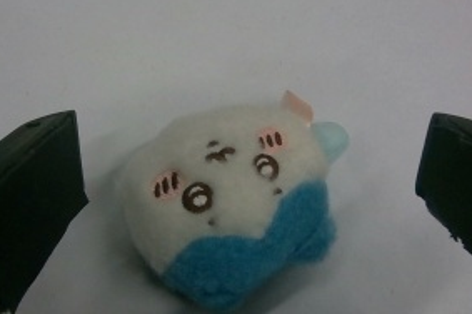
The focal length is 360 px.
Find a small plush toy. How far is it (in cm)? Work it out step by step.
Location: (234, 206)
Endpoints: (198, 114), (283, 266)
Size in pixels = √((283 − 198)² + (266 − 114)²) = 174 px
Real size ≈ 5.0 cm
Depth = focal length × real size ÷ size in pixels = 360 × 5.0 ÷ 174 = 10.3 cm
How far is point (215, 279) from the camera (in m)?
0.10
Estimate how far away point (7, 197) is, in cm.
6.5
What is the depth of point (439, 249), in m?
0.13
